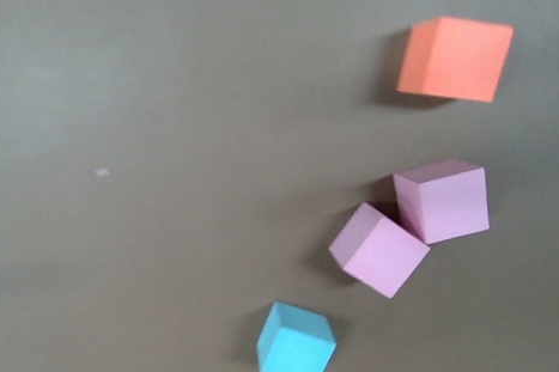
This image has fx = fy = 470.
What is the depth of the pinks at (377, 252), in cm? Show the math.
Actual size ≈ 8.3 cm
Endpoints: (342, 227), (409, 275)
Apparent size = √((409 − 342)² + (275 − 227)²) = 82 px
Depth = focal length × actual size ÷ apparent size = 470 × 8.3 ÷ 82 = 47.6 cm
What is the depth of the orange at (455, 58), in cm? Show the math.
Actual size ≈ 8.4 cm
Endpoints: (404, 51), (503, 65)
Apparent size = √((503 − 404)² + (65 − 51)²) = 100 px
Depth = focal length × actual size ÷ apparent size = 470 × 8.4 ÷ 100 = 39.5 cm
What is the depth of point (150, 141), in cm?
46.1
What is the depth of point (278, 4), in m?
0.42
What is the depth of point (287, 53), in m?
0.44
